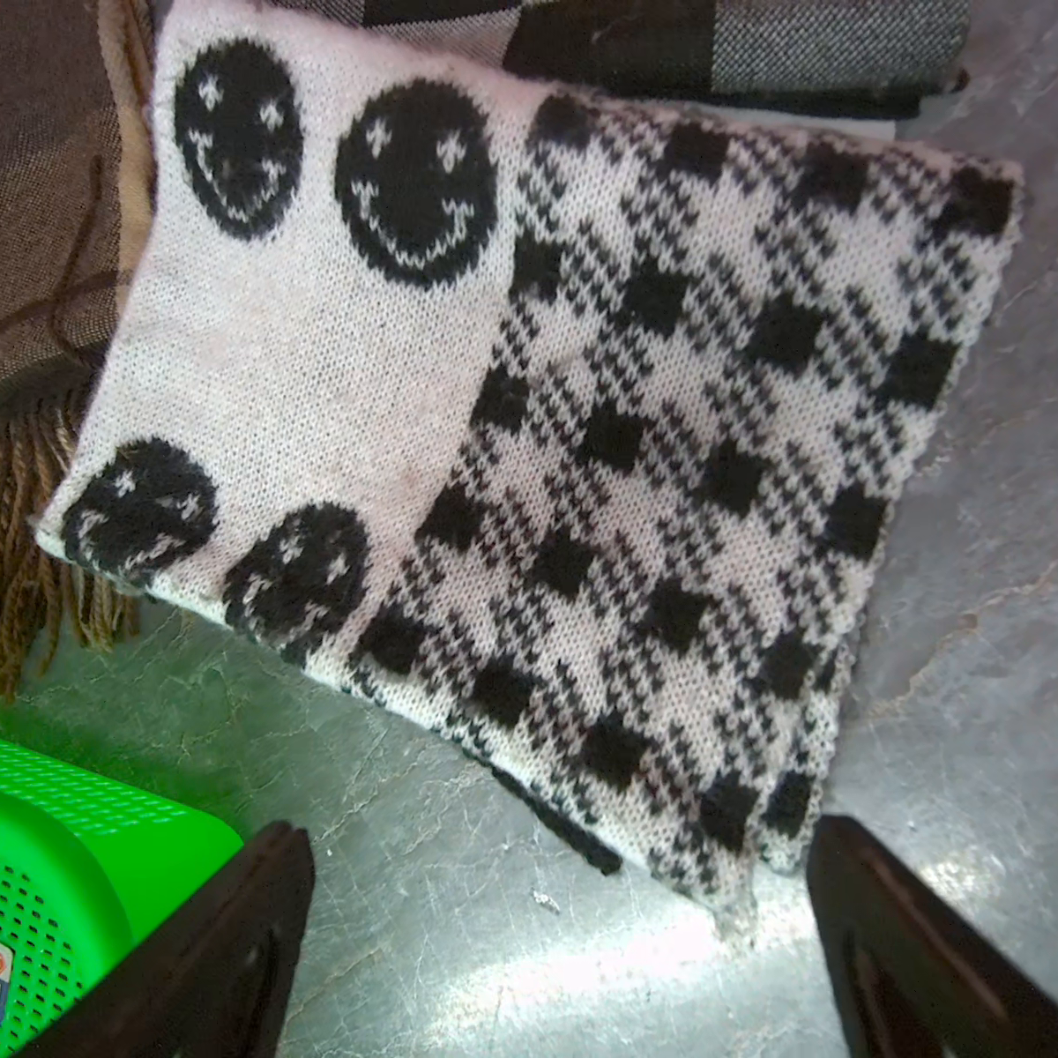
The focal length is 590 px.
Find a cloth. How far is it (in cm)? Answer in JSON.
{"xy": [535, 354], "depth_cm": 19.7}
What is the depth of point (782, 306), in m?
0.173
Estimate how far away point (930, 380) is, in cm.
17.0
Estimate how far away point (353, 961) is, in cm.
25.2
